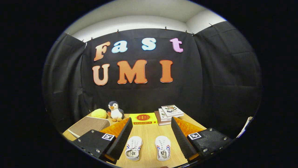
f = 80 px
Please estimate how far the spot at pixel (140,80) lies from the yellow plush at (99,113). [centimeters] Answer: 60.3 centimeters
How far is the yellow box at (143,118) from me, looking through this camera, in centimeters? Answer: 62.2 centimeters
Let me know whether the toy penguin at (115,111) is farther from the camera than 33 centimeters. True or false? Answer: True
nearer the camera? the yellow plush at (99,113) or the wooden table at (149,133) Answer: The wooden table
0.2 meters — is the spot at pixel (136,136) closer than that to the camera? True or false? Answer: False
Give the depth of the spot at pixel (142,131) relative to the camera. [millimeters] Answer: 483 millimeters
